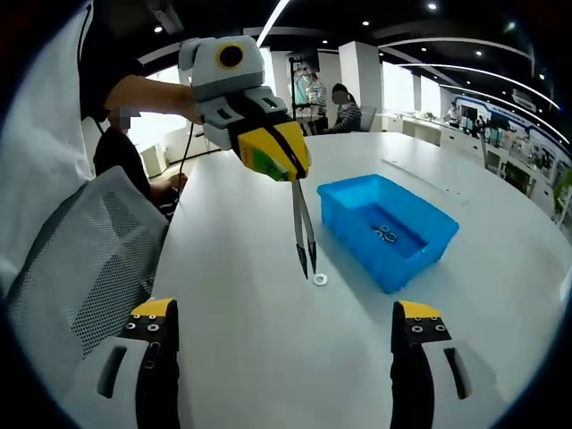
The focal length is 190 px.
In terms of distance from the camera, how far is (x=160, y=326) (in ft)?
0.218

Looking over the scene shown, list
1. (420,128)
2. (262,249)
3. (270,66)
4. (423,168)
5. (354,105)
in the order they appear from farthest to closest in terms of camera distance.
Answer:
1. (270,66)
2. (420,128)
3. (354,105)
4. (423,168)
5. (262,249)

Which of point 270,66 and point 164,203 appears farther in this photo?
point 270,66

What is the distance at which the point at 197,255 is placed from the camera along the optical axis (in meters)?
0.237

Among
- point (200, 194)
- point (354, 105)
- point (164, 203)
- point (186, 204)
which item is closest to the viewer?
point (186, 204)

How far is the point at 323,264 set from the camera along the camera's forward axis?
208 mm

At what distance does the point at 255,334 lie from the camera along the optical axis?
0.473 ft

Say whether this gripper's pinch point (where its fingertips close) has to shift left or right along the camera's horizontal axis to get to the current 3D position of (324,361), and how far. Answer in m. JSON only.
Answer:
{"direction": "right", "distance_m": 0.026}

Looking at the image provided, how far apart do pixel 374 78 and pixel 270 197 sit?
184.67 inches

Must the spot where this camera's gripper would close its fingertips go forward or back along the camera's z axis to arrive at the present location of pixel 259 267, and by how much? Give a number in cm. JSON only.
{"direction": "forward", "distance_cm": 8.8}

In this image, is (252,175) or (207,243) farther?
(252,175)

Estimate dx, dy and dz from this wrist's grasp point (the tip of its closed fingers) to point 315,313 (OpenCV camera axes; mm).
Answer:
(22, 26, 33)

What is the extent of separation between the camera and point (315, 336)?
139 millimetres

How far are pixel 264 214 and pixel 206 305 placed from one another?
176 mm

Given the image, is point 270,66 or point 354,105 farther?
point 270,66

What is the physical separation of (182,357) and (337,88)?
2475mm

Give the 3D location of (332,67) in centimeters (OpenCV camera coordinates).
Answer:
(110.9, -375.4, 348.4)

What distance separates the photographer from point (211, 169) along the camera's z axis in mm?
568

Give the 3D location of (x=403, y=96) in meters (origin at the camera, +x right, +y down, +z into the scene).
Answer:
(3.356, -3.517, 3.841)

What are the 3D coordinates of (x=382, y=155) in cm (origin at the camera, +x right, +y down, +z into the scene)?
(31.0, -20.6, 54.0)

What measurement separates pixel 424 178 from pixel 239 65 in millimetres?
470

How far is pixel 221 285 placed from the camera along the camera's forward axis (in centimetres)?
19.3

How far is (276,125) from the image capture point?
0.131 metres

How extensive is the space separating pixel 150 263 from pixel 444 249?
41.9 centimetres

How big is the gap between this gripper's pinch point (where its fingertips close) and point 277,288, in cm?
6.4

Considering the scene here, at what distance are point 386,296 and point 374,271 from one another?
0.100 feet

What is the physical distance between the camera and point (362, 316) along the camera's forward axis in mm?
147
